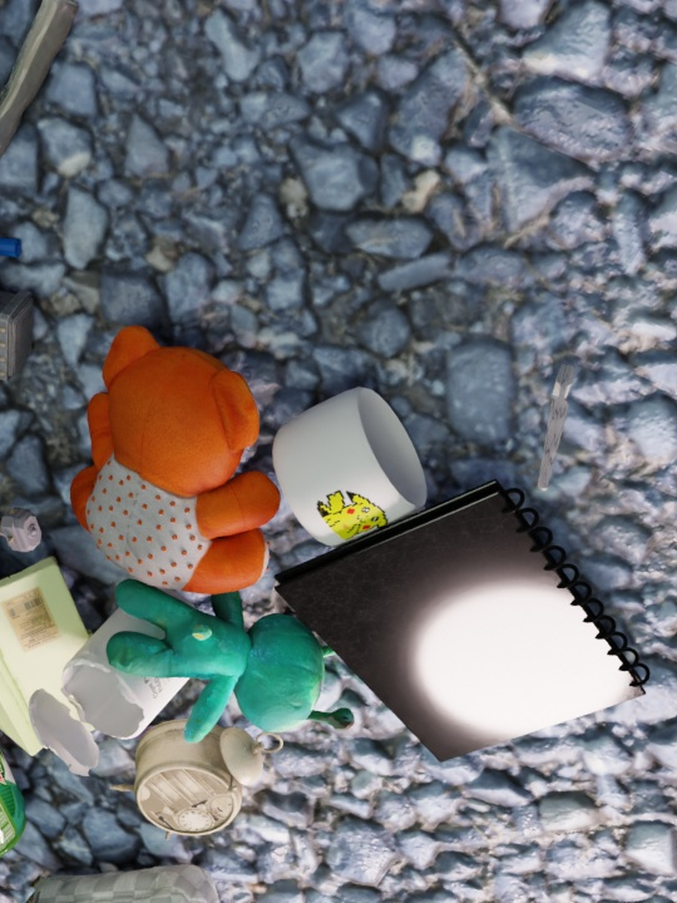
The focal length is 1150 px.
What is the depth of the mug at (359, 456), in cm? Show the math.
Edge pixels: (281, 497), (411, 439)
Physical size across the view ≈ 9.4 cm
Size in pixels = √((411 - 281)² + (497 - 439)²) = 142 px
Depth = focal length · physical size / size in pixels = 1150 · 9.4 / 142 = 76.1 cm
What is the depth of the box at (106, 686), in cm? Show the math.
Edge pixels: (163, 632), (48, 748)
Physical size across the view ≈ 11.9 cm
Size in pixels = √((163 - 48)² + (748 - 632)²) = 163 px
Depth = focal length · physical size / size in pixels = 1150 · 11.9 / 163 = 84.0 cm
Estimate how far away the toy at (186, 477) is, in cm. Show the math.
Edge pixels: (146, 329), (146, 584)
Physical size across the view ≈ 17.5 cm
Size in pixels = 584 - 329 = 255 px
Depth = focal length · physical size / size in pixels = 1150 · 17.5 / 255 = 78.9 cm
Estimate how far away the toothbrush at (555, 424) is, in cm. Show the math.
Edge pixels: (570, 360), (539, 488)
Physical size across the view ≈ 7.6 cm
Size in pixels = √((570 - 539)² + (488 - 360)²) = 132 px
Depth = focal length · physical size / size in pixels = 1150 · 7.6 / 132 = 66.2 cm
